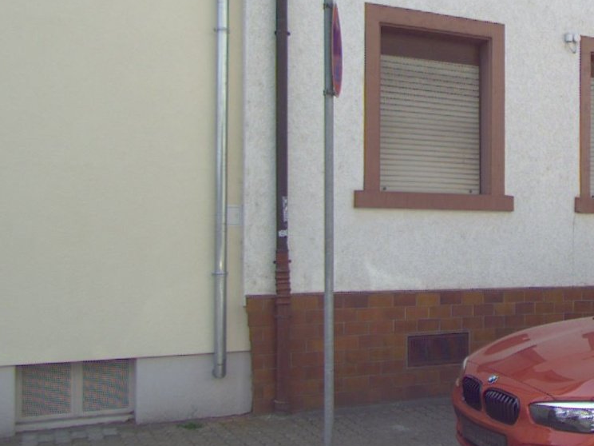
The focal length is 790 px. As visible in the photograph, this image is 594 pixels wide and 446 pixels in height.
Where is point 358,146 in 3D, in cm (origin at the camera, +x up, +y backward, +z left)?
(68, -733, -58)

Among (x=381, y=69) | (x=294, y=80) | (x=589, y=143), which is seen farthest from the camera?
(x=589, y=143)

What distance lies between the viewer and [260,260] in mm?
6993

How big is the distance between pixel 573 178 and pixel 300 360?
3500 millimetres

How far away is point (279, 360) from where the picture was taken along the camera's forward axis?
6.88 metres

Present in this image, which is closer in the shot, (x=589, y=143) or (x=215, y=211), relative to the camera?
(x=215, y=211)

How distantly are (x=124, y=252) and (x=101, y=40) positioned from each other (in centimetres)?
165

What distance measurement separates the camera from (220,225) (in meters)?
7.02

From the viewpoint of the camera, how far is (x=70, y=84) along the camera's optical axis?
262 inches

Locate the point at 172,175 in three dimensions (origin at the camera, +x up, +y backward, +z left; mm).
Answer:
(384, -6906, 1022)

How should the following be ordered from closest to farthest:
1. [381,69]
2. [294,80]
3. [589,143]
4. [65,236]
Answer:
[65,236] < [294,80] < [381,69] < [589,143]

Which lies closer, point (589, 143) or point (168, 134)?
point (168, 134)

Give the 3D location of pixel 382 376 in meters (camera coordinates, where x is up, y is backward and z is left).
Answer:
(-1.37, -7.28, -0.79)

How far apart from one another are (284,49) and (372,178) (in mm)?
1372

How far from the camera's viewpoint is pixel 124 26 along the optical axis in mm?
6862

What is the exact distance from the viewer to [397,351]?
733cm

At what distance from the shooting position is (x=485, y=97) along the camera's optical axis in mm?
7766

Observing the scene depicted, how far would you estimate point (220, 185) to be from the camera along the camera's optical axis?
6968 mm

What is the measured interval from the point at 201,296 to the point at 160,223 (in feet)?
2.27

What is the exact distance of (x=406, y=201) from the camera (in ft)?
24.1

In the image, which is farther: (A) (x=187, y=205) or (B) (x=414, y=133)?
(B) (x=414, y=133)

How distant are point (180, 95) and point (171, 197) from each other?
0.83m

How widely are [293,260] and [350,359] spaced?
102cm
